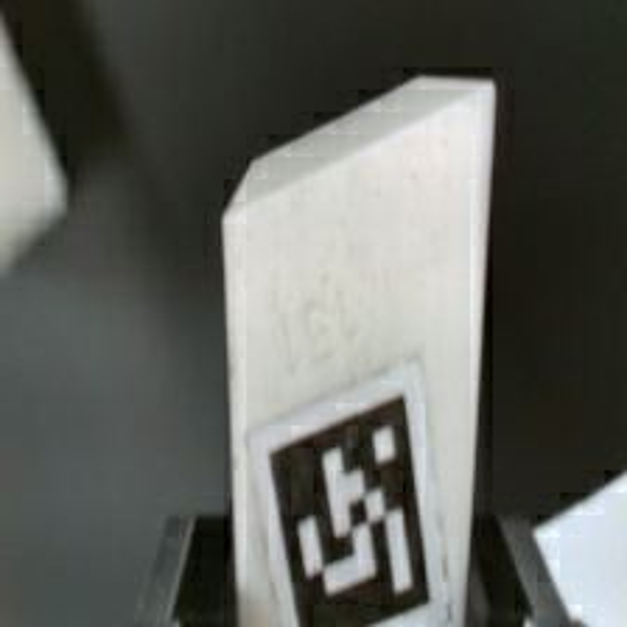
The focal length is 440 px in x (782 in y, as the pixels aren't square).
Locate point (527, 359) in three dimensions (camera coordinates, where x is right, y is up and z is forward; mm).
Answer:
(56, -8, 118)

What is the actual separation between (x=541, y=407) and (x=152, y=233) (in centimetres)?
10.6

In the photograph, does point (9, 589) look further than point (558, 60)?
Yes

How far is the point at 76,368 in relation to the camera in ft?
0.40

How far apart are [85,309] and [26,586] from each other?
57 mm

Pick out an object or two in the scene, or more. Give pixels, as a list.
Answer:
- leg (359,309)

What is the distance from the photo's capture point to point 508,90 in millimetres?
107

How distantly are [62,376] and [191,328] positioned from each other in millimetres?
38

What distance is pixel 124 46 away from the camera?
0.352 feet

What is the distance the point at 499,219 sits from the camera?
11.2cm

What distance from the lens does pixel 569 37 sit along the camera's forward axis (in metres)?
0.10

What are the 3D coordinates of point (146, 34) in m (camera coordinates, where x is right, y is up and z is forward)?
(-0.041, 0.037, 0.106)

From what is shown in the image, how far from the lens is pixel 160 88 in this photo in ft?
0.36

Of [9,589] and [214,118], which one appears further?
[9,589]

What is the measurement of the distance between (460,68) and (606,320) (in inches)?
2.12

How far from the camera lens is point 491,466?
123 mm

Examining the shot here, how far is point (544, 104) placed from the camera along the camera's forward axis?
10.7cm
